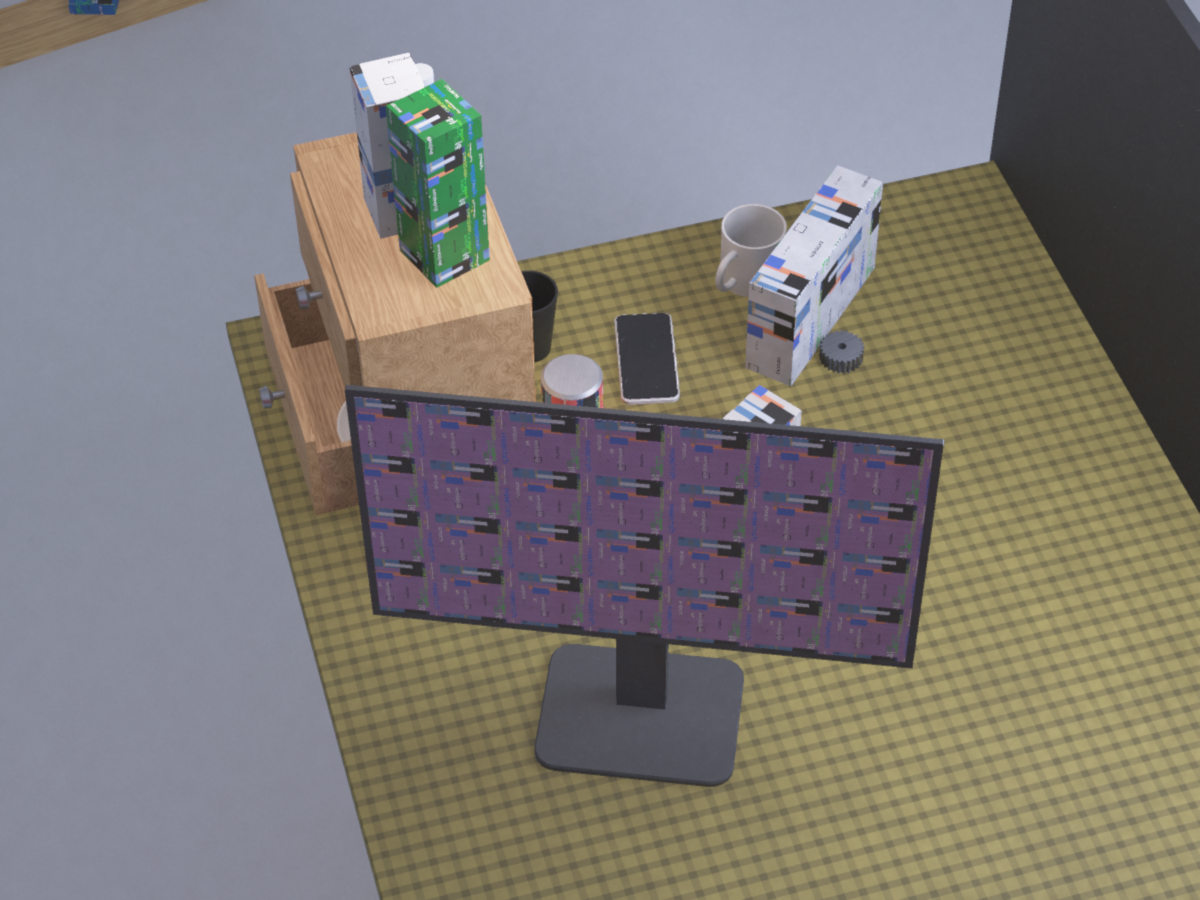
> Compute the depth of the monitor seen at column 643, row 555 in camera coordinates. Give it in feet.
8.5
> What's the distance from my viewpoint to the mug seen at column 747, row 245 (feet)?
10.8
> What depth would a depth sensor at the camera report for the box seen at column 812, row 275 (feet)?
10.0
